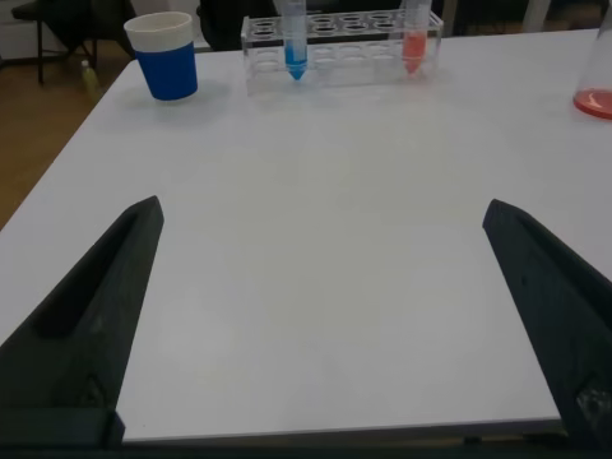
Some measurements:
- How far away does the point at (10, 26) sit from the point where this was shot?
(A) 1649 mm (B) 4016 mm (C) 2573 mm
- C
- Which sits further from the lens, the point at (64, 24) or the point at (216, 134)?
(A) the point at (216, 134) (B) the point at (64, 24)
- B
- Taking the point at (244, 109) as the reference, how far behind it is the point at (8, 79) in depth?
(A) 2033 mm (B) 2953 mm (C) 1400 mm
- A
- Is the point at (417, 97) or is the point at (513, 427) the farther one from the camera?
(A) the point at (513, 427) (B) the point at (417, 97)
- B
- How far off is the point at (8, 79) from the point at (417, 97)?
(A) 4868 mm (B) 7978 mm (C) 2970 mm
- C
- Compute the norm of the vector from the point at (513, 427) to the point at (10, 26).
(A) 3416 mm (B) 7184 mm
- A
